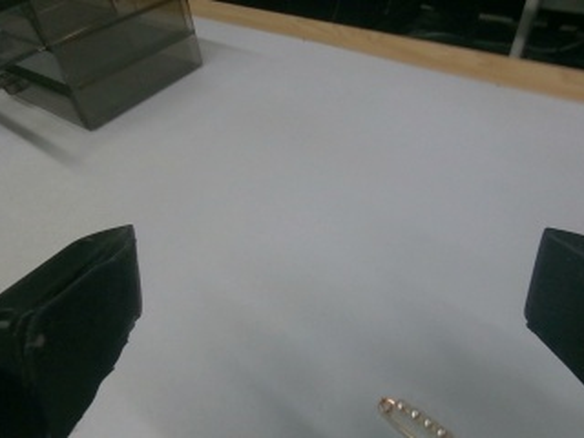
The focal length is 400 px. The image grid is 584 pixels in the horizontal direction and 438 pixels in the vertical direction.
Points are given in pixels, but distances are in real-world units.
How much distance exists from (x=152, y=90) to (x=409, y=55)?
0.838 ft

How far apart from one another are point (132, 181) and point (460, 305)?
22.5cm

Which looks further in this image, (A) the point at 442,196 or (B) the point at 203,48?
(B) the point at 203,48

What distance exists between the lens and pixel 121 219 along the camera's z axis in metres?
0.25

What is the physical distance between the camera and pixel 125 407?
0.561 feet

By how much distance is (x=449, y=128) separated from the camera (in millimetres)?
293

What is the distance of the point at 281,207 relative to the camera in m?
0.25

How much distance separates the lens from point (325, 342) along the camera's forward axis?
0.18 m

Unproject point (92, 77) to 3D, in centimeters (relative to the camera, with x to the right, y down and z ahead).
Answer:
(-15.8, -11.2, 31.2)

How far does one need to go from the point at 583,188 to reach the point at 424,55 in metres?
0.22

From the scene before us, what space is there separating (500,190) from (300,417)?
0.18 m

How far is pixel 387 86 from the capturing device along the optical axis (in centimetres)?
34.4

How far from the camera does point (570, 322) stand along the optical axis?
8.0 centimetres

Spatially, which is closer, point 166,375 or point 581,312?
point 581,312

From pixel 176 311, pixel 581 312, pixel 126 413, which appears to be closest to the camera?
pixel 581 312

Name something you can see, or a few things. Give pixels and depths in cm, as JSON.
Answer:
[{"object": "compartment box", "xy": [72, 55], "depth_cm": 29.3}, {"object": "table", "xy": [344, 165], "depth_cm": 27.4}, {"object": "wooden strip", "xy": [473, 68], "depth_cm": 36.1}, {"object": "small gold-coloured pin", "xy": [415, 417], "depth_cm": 15.9}]

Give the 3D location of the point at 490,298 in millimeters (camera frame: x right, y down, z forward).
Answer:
(97, 39, 194)

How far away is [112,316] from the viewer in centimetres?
7.5
